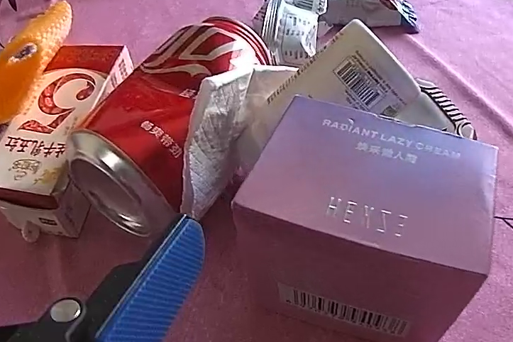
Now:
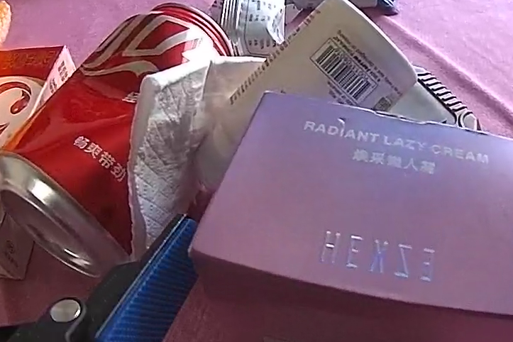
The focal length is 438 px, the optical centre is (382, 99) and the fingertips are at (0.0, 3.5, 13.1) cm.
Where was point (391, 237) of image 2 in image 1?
[377, 204]
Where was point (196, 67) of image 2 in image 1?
[243, 73]
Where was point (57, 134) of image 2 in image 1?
[125, 118]
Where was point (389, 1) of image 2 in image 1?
[412, 21]
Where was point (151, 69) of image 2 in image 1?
[204, 72]
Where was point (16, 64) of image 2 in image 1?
[81, 58]
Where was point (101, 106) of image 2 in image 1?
[160, 98]
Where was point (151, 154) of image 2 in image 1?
[203, 138]
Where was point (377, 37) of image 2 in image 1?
[387, 57]
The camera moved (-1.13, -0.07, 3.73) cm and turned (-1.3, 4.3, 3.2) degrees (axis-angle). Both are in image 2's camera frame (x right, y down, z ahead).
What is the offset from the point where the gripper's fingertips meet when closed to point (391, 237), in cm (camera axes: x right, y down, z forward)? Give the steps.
Match in image 1: (377, 204)
Lens distortion: small
With the camera's turn undone = (377, 204) rotated by (1.3, -4.3, -3.2) degrees = (350, 195)
Parallax in y = 195 - 237 = -42 px
Pixels from centre = 195 - 99 = 96 px
Depth = (focal length × move down - pixels from centre × move ahead) / parallax = (438 × (-0.07) - 96 × 3.73) / (-42) = (-30.66 - 358.08) / (-42) = -388.74 / (-42) = 9.3 cm
Right of the camera = (x - centre x) × depth / focal length = (391 - 382) × 9.3 / 438 = 0.2 cm
Down from the camera = (y - centre y) × depth / focal length = (237 - 99) × 9.3 / 438 = 2.9 cm
Offset = (right, down, depth) - fingertips = (0.2, 2.9, 9.3) - (0.0, 3.5, 13.1) = (0.2, -0.6, -3.8) cm
Would the fingertips close on that exact spot? maybe
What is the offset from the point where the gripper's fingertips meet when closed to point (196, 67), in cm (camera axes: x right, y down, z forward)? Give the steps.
Match in image 1: (243, 73)
Lens distortion: too large to triangulate
Estimated depth ≈ 13.0 cm
Right of the camera ≈ -5.9 cm
Down from the camera ≈ -1.0 cm
Offset = (right, down, depth) - fingertips = (-5.9, -1.0, 13.0) - (0.0, 3.5, 13.1) = (-5.9, -4.5, -0.1) cm
Would the fingertips close on that exact spot? no
